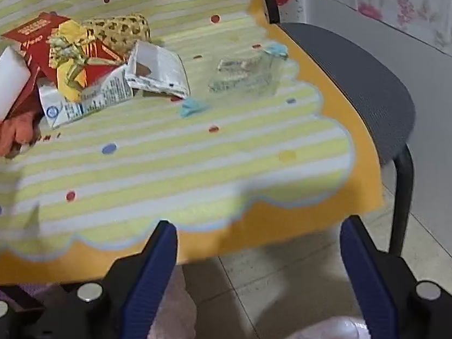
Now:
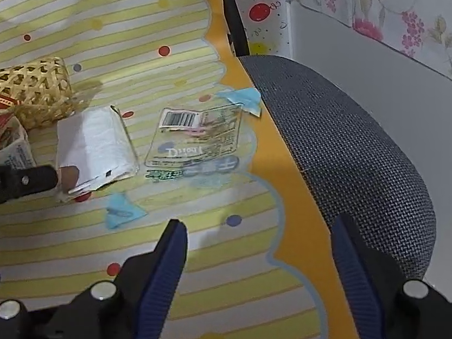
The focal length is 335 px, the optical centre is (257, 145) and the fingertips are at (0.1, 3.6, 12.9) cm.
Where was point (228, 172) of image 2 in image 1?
[281, 81]
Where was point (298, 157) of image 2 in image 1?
[327, 73]
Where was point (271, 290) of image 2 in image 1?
[318, 129]
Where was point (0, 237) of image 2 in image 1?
[103, 127]
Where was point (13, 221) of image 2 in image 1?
[112, 117]
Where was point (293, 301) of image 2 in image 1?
[332, 133]
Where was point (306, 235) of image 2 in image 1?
[337, 105]
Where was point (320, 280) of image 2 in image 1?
[348, 125]
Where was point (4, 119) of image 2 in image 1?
[111, 69]
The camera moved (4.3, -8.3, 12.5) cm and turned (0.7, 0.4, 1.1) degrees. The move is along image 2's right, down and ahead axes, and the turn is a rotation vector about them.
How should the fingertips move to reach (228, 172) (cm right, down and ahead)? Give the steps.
Match in image 1: (281, 81)
Lens distortion: small
With the camera's turn undone = (281, 81) rotated by (-0.7, -0.4, -1.1) degrees = (277, 85)
Parallax in y = 85 − 172 = -87 px
Pixels from centre = 85 − 145 = -60 px
Depth = (focal length × move down − pixels from centre × move ahead) / parallax = (335 × (-8.3) − (-60) × 12.5) / (-87) = (-2780.5 − (-750)) / (-87) = -2030.5 / (-87) = 23.3 cm
Right of the camera = (x − centre x) × depth / focal length = (228 − 257) × 23.3 / 335 = -2.0 cm
Down from the camera = (y − centre y) × depth / focal length = (172 − 145) × 23.3 / 335 = 1.9 cm
Offset = (right, down, depth) − fingertips = (-2.0, 1.9, 23.3) − (0.1, 3.6, 12.9) = (-2.1, -1.7, 10.4) cm
Is that point where the fingertips would close? no
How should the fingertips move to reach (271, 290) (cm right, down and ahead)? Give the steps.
Match in image 1: (318, 129)
Lens distortion: significant, but it mostly cancels in the depth
With the camera's turn undone = (318, 129) rotated by (-0.7, -0.4, -1.1) degrees = (315, 132)
Parallax in y = 132 − 290 = -158 px
Pixels from centre = 132 − 145 = -13 px
Depth = (focal length × move down − pixels from centre × move ahead) / parallax = (335 × (-8.3) − (-13) × 12.5) / (-158) = (-2780.5 − (-162.5)) / (-158) = -2618 / (-158) = 16.6 cm
Right of the camera ≈ 0.8 cm
Down from the camera ≈ 7.7 cm
Offset = (right, down, depth) − fingertips = (0.8, 7.7, 16.6) − (0.1, 3.6, 12.9) = (0.7, 4.1, 3.7) cm
Is that point where the fingertips would close? no
